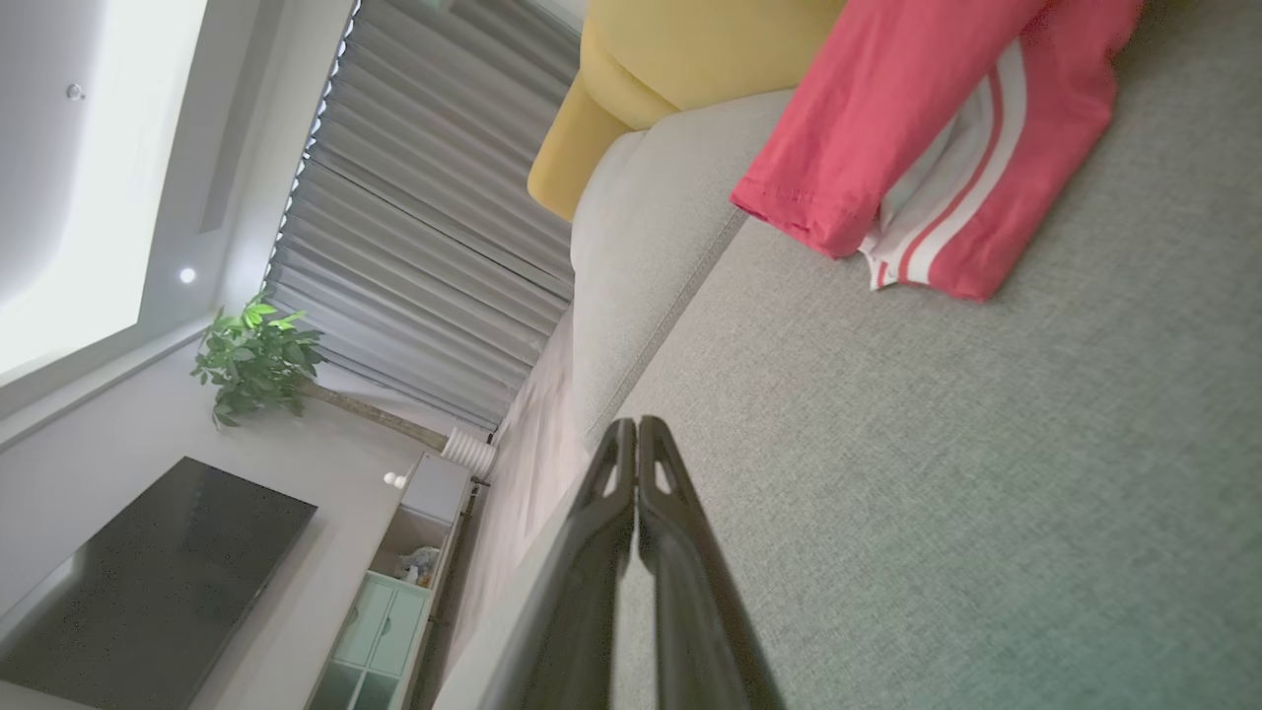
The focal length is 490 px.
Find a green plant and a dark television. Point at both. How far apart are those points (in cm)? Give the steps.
Green plant: pixel (257, 356), depth ≈ 278.9 cm
Dark television: pixel (148, 583), depth ≈ 191.9 cm
Offset across the image ≈ 102.1 cm
Depth offset = 278.9 − 191.9 = 87.0 cm
Straight-line distance = √(offset across the image² + depth offset²) = √(102.1² + 87.0²) = 134.1 cm
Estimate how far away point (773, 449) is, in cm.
21.8
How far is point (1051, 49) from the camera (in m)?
0.152
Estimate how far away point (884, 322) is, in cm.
19.6
